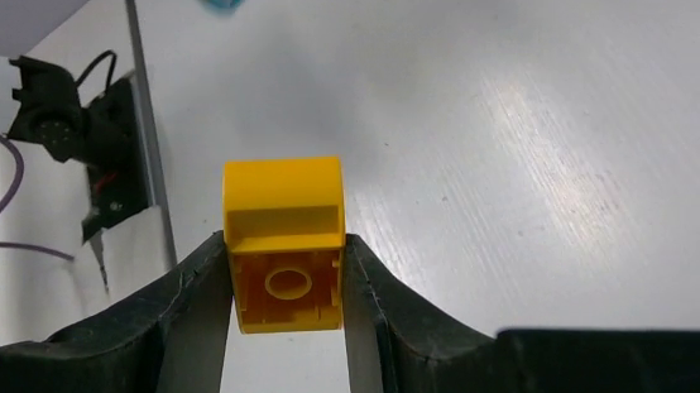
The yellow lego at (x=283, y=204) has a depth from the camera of 128 millimeters.
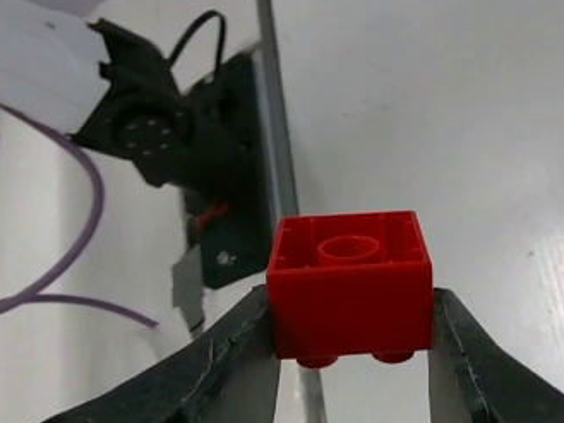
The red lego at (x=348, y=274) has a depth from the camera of 129 millimeters.
